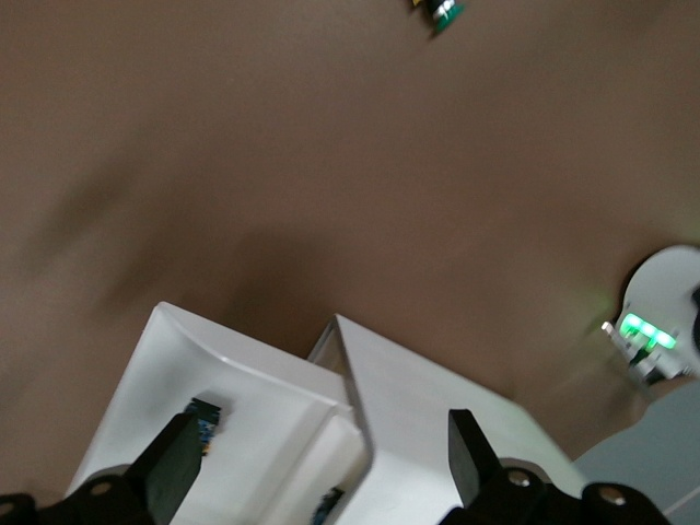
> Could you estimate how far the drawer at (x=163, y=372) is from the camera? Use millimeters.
417 millimeters
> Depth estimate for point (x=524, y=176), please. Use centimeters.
57.0 centimeters
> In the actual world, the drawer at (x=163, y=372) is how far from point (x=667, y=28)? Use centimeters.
72.4 centimeters
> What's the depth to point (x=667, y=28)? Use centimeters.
53.4 centimeters
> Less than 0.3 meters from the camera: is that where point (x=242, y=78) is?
Nope
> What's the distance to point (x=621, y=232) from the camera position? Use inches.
24.4 inches
